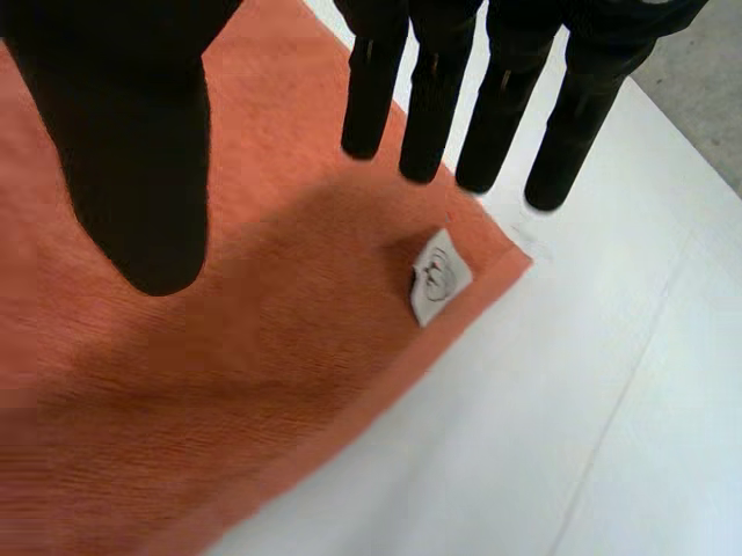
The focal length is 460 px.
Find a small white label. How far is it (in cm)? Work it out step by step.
Pixel: (438, 273)
Edge pixels: (416, 260), (452, 298)
Apparent size = sqrt((452 - 416)**2 + (298 - 260)**2) = 52 px
Physical size ~ 2.8 cm
Distance = focal length * physical size / apparent size = 460 * 2.8 / 52 = 24.8 cm
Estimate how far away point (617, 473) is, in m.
0.245
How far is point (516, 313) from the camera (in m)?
0.260
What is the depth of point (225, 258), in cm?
18.9
